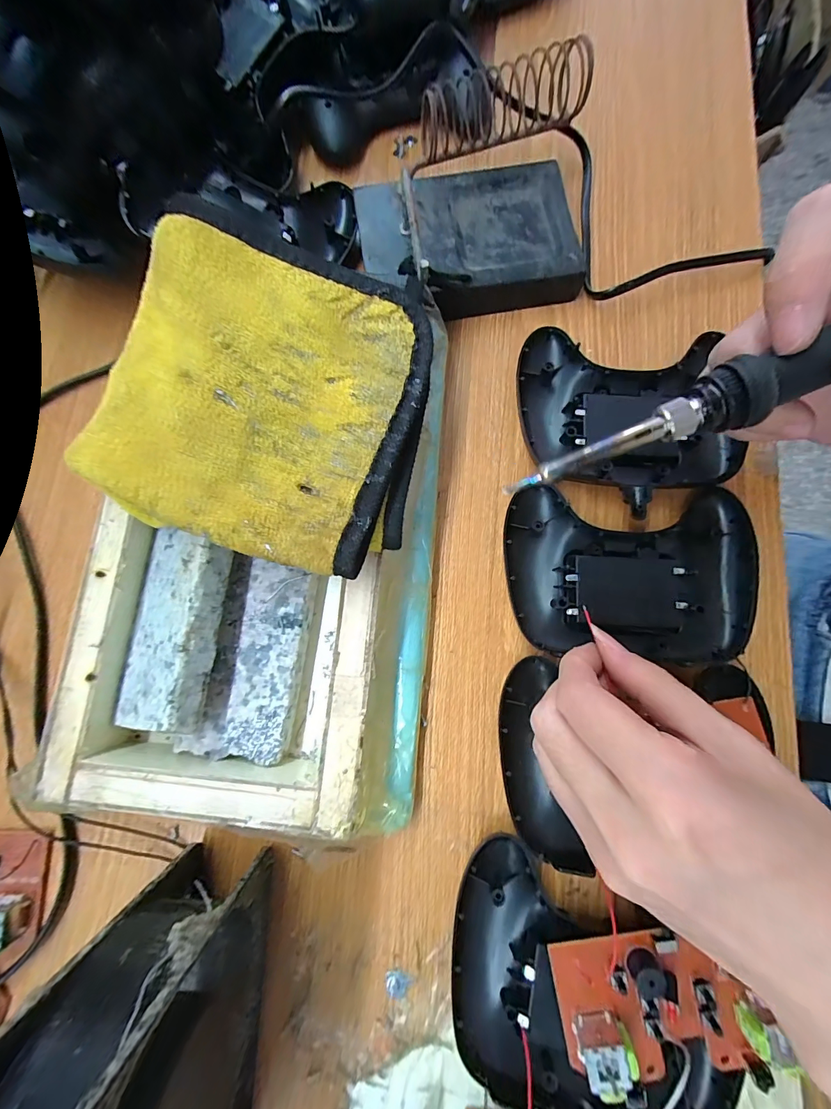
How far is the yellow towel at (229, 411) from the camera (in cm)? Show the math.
Edge pixels: (85, 425), (400, 547)
Real size ≈ 14.7 cm
Apparent size = √((400 - 85)² + (547 - 425)²) = 338 px
Focal length ≈ 390 px
Distance from the camera = focal length × real size / apparent size = 390 × 14.7 / 338 = 17.0 cm
